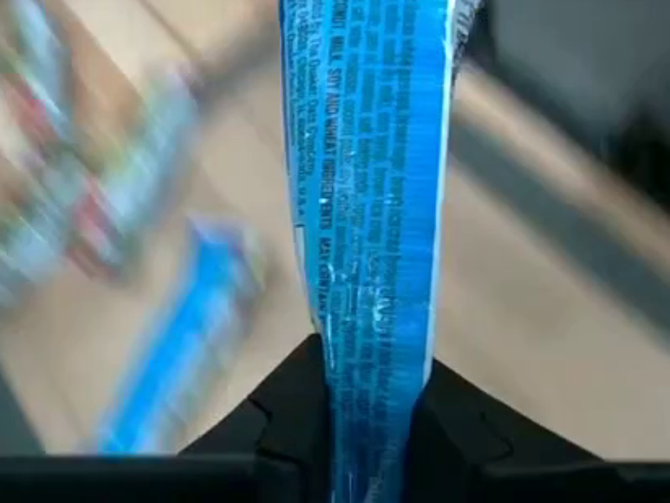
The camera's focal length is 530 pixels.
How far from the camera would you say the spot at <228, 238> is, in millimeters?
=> ~266 millimeters.
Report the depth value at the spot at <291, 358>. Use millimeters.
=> ~91 millimeters.
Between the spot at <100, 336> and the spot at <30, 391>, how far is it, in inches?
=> ~1.8 inches.
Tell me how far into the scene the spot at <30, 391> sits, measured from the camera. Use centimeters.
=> ~25.9 centimeters.
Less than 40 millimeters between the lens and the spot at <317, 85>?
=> No.
